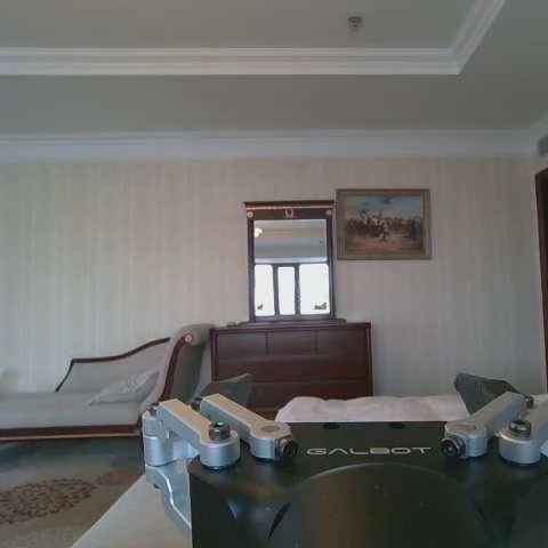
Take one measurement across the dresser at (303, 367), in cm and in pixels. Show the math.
Physical size ≈ 113.0 cm
Edges: (213, 371), (371, 365)
Size in pixels = √((371 − 213)² + (371 − 365)²) = 158 px
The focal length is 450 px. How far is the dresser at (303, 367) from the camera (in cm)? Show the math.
Distance = focal length × physical size / size in pixels = 450 × 113.0 / 158 = 321.8 cm
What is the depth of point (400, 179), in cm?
386.1
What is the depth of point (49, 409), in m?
2.88
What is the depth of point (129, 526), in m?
1.17
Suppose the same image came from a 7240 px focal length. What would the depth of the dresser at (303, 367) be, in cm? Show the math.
Distance = focal length × physical size / size in pixels = 7240 × 113.0 / 158 = 5178.0 cm
